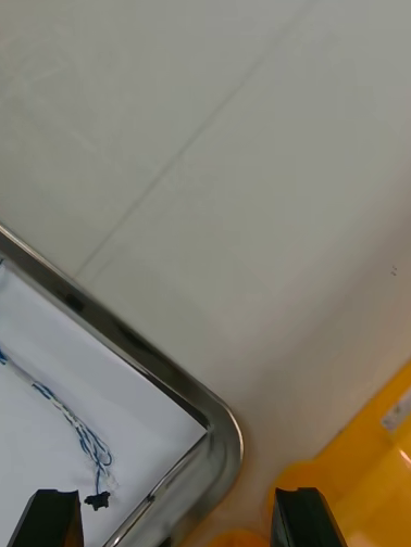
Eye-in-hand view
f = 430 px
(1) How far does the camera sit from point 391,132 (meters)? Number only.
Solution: 0.254
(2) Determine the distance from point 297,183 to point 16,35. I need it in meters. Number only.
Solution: 0.175
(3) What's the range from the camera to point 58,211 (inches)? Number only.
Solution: 9.5
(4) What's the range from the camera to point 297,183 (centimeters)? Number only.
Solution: 25.2
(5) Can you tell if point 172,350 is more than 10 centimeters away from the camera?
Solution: Yep
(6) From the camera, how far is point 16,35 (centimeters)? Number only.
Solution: 23.2
